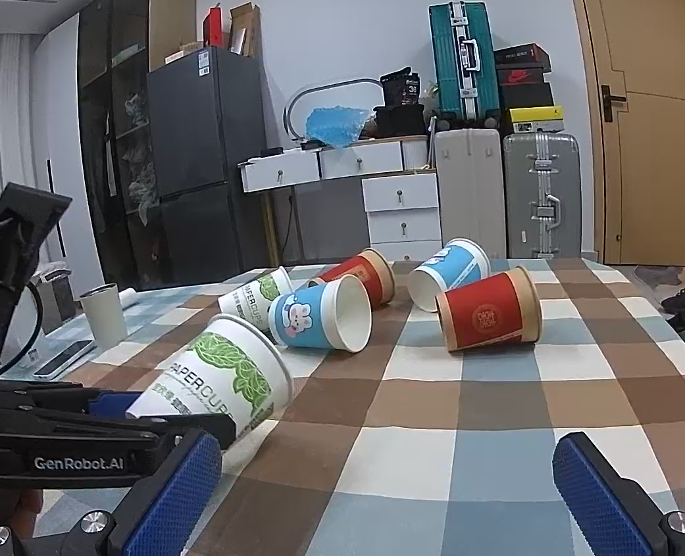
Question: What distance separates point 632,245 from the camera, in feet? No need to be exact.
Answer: 6

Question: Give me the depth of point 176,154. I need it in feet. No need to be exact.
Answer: 7

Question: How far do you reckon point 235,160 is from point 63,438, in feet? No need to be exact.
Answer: 7

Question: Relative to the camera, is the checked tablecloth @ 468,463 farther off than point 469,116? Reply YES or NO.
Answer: NO

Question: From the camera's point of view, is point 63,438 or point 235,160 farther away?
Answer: point 235,160

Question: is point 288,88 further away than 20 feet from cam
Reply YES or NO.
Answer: NO

